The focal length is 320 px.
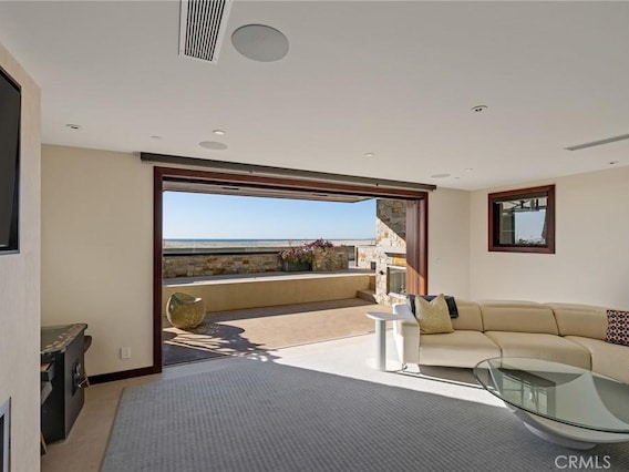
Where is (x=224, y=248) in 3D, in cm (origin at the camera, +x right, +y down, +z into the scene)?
(-256, 36, 914)

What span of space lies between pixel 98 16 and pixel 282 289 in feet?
20.4

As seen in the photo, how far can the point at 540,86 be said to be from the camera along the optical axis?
74.3 inches

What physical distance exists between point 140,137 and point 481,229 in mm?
5276

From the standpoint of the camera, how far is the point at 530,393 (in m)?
2.43

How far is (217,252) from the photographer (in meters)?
8.65

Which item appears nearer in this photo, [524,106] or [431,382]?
[524,106]

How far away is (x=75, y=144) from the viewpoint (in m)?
3.17

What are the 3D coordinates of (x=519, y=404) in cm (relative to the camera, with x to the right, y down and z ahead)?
(146, 120, 226)

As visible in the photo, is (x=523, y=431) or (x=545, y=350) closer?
(x=523, y=431)

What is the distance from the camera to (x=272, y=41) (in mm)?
1488

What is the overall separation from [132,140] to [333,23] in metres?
2.43

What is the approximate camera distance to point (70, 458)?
221cm

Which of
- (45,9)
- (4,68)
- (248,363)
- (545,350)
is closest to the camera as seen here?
(45,9)

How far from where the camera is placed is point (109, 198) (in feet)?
11.1

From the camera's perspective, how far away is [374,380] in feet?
10.9

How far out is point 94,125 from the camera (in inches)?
103

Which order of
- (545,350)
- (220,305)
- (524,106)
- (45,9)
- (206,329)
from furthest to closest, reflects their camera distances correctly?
(220,305), (206,329), (545,350), (524,106), (45,9)

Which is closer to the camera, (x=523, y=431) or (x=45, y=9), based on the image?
(x=45, y=9)

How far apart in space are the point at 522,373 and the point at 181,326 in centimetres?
465

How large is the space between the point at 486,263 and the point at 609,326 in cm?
214

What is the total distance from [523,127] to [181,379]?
3994mm

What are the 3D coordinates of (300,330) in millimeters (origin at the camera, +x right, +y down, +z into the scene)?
(-223, 1530, 5178)
